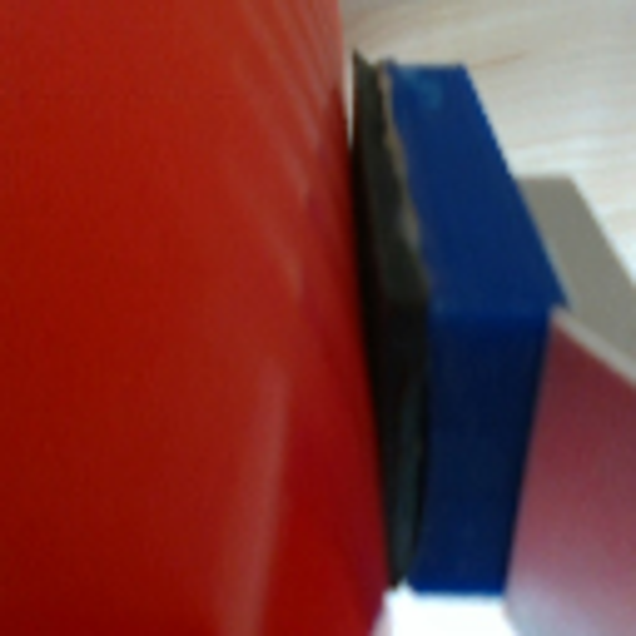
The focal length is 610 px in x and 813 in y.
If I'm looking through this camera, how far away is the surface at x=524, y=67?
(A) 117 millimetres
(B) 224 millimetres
(A)
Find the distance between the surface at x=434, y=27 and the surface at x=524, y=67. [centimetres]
1.9 centimetres
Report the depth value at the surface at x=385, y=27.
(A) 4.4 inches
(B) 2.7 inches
(A)
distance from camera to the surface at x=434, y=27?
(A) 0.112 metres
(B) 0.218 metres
(A)
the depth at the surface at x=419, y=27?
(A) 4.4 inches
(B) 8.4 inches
(A)
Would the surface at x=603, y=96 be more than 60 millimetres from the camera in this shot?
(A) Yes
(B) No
(A)
